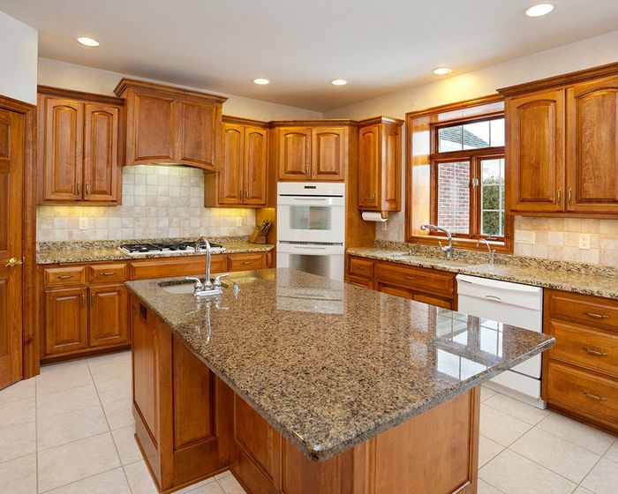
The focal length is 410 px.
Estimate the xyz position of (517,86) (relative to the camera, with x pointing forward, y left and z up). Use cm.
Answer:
(310, -156, 120)

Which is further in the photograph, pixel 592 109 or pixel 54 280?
pixel 54 280

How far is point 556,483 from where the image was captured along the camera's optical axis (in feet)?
6.75

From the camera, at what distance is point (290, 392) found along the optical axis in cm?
103

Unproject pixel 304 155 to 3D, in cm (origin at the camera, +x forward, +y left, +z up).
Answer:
(456, 5, 101)

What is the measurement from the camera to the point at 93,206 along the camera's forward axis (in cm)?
398

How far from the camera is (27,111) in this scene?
3.10 meters

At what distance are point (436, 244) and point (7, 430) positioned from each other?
145 inches

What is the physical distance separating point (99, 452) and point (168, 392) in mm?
831

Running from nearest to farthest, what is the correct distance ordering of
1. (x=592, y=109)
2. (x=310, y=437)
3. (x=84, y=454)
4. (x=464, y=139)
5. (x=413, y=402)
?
(x=310, y=437) < (x=413, y=402) < (x=84, y=454) < (x=592, y=109) < (x=464, y=139)

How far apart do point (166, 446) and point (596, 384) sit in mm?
2480

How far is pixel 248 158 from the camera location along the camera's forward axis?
4.61 m

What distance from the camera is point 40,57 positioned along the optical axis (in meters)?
3.67

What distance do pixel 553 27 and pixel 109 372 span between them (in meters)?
4.22

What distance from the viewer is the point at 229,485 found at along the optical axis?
1.99m

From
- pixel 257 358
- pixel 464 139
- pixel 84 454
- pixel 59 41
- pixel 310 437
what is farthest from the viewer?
pixel 464 139

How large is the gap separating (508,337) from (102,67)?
4.09 meters

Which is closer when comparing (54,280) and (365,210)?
(54,280)

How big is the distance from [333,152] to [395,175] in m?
0.72

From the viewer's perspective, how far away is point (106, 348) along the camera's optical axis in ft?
12.1

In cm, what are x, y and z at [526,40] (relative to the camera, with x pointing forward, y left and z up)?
(312, -164, 156)

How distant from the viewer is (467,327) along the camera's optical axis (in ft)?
5.24

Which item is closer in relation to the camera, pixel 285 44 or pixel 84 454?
pixel 84 454
